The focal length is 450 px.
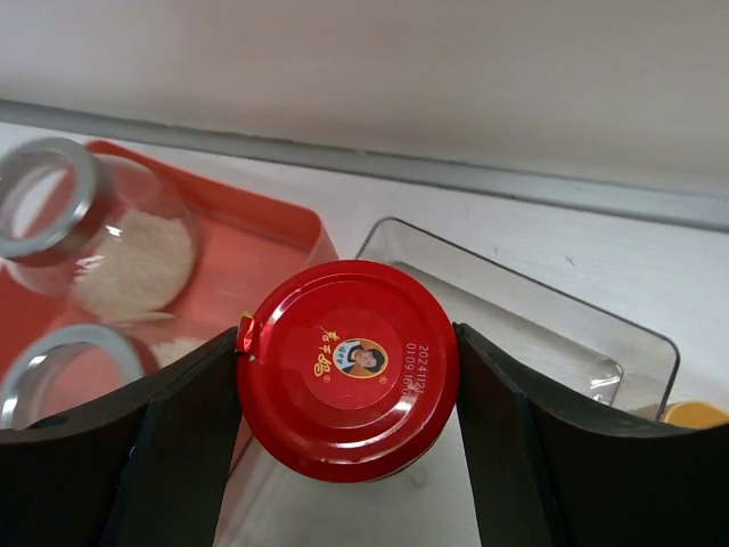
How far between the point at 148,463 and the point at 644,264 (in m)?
0.294

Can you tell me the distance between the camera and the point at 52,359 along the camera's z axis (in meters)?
0.193

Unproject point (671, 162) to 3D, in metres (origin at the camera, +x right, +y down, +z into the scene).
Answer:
(0.190, -0.071, 0.278)

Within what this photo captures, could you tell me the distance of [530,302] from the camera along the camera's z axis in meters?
0.279

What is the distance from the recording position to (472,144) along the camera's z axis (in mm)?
310

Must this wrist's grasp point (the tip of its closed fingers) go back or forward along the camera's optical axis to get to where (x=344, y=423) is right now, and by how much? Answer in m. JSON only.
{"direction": "back", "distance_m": 0.024}

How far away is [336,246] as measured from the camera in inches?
12.26

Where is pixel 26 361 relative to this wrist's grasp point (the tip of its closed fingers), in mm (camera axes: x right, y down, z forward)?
(-142, 18, 44)

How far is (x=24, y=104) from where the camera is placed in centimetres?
40.7

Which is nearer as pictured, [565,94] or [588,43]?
[588,43]

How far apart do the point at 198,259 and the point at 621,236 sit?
284 millimetres

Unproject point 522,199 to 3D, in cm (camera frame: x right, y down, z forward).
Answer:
(10.9, -5.4, 31.4)

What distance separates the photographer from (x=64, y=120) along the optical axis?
1.288ft

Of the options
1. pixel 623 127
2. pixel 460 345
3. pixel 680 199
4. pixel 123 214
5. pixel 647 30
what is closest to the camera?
pixel 460 345

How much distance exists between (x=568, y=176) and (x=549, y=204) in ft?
0.086

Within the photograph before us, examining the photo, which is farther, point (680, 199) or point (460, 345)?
point (680, 199)

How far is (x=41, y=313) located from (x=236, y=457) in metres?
0.177

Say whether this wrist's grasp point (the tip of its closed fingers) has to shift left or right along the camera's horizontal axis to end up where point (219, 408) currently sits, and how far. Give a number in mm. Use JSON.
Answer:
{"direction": "left", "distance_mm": 33}

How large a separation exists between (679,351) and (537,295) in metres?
0.083

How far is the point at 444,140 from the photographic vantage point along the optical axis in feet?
1.030

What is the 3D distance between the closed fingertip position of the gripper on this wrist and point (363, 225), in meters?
0.175

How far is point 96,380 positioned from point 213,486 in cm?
11.3

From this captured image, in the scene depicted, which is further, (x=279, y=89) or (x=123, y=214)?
(x=279, y=89)

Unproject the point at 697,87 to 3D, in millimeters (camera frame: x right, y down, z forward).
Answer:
(167, -96, 225)

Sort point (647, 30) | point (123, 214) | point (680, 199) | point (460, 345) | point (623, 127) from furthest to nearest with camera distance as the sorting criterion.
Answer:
point (680, 199) > point (623, 127) > point (123, 214) > point (647, 30) > point (460, 345)

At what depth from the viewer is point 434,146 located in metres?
0.322

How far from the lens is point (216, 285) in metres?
0.309
